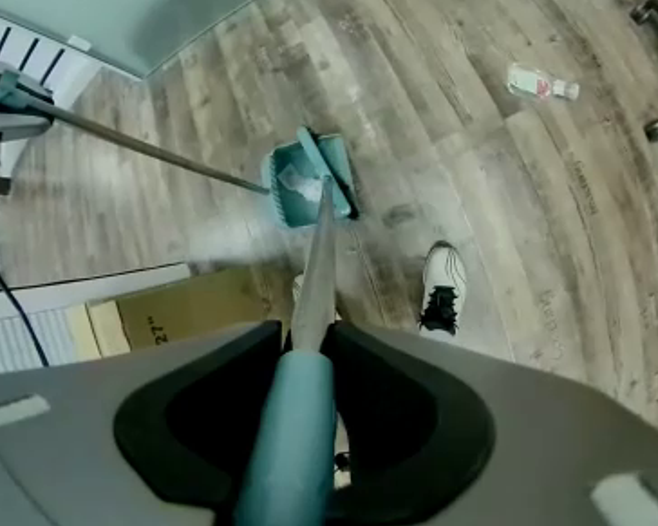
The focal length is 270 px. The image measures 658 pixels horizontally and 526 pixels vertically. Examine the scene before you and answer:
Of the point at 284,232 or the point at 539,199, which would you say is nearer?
the point at 539,199

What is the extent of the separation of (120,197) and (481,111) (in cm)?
143.4

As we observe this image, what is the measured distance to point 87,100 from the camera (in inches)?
40.89

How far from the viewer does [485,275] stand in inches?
26.09

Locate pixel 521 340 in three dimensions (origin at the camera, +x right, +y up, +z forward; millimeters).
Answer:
(502, -227, 664)

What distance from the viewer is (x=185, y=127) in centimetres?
84.7

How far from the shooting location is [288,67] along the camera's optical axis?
0.695m

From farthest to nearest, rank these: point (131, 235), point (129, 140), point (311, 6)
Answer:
point (131, 235), point (311, 6), point (129, 140)

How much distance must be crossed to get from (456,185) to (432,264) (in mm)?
209

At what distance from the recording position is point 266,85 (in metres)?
0.728

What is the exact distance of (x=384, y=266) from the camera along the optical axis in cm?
73.4

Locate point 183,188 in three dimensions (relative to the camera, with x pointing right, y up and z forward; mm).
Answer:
(-537, 253, 892)

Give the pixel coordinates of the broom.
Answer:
(313, 261)

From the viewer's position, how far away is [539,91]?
52.1cm

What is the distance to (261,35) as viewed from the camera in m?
0.696

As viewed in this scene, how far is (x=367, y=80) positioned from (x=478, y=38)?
33.9cm

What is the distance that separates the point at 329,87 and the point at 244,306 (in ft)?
2.257
